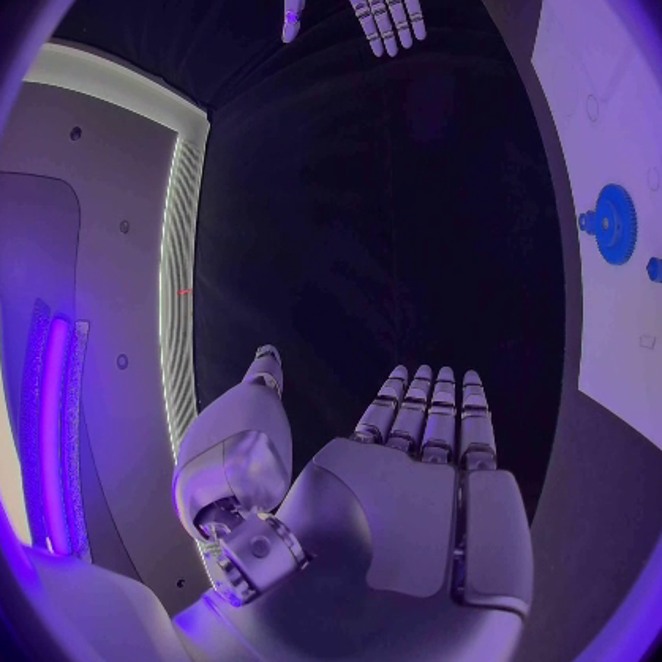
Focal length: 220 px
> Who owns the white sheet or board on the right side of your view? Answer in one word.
Unknown
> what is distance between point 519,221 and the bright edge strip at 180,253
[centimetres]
168.2
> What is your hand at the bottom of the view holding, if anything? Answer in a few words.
Nothing; it's empty.
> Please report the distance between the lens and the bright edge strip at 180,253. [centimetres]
118.0
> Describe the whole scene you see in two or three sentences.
A robotic hand with jointed fingers reaches over a dark surface, and the fingertips of another hand show at the top. On the right, a blue toothed gear and part of another blue piece lie on a white surface with faint outlines. On the left is a grey panel with a bright edge and a glowing purple strip.
